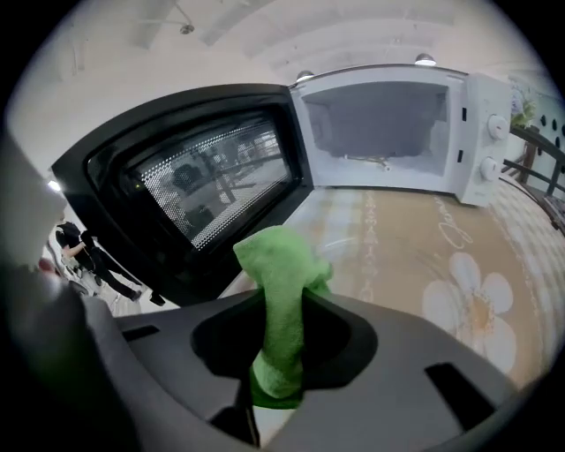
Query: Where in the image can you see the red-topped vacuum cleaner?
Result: Not in view.
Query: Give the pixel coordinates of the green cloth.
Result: (281, 290)
